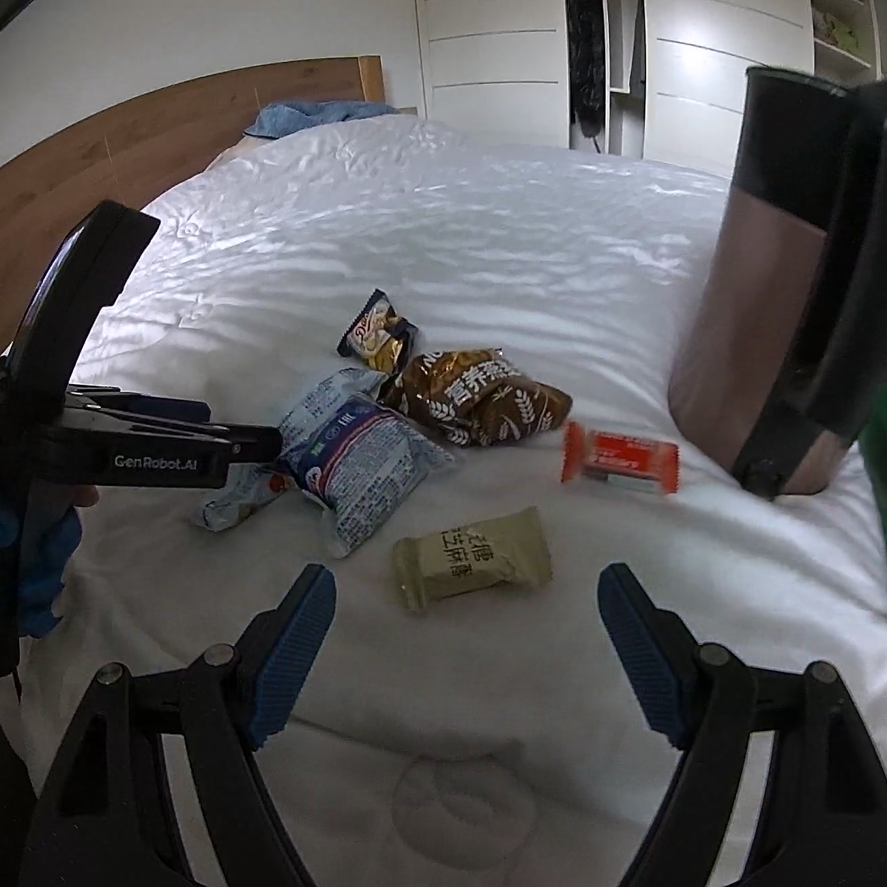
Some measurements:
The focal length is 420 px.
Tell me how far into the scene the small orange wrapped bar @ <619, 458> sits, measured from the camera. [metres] From where the picture was taken, the small orange wrapped bar @ <619, 458> is about 0.198 metres away.
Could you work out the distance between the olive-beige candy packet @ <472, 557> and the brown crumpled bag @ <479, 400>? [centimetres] The direct distance between the olive-beige candy packet @ <472, 557> and the brown crumpled bag @ <479, 400> works out to 7.9 centimetres.
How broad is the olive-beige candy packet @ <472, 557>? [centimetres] The width across the olive-beige candy packet @ <472, 557> works out to 2.8 centimetres.
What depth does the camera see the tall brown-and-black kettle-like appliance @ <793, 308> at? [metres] From the lens, the tall brown-and-black kettle-like appliance @ <793, 308> is about 0.145 metres away.
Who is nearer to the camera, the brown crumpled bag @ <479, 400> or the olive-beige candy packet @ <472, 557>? Between the brown crumpled bag @ <479, 400> and the olive-beige candy packet @ <472, 557>, the lens is nearest to the olive-beige candy packet.
